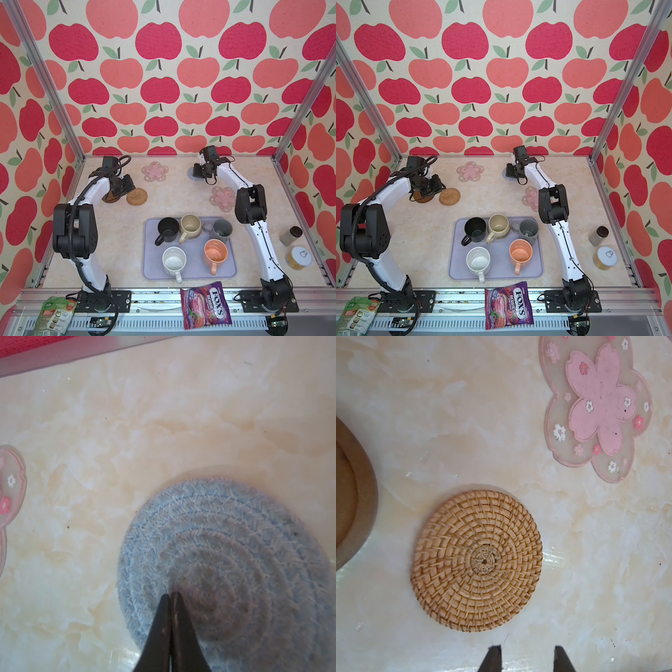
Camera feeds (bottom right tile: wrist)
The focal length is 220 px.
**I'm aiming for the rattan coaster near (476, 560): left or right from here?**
left

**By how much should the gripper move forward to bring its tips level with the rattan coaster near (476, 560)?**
approximately 3.4 inches

